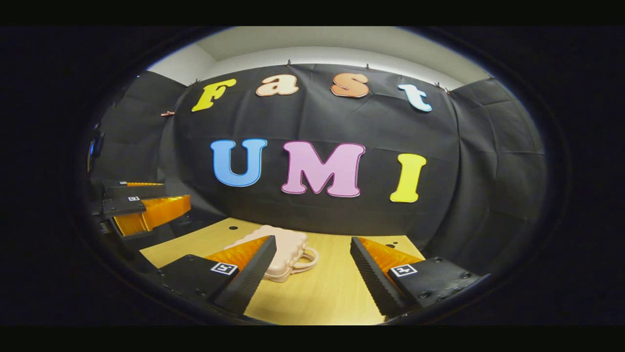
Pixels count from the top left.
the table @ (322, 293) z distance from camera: 0.385 meters
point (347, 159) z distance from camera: 0.699 meters
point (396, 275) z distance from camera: 0.063 meters
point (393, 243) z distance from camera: 0.718 meters
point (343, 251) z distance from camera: 0.668 meters
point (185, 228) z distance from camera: 0.664 meters
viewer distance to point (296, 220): 0.780 meters
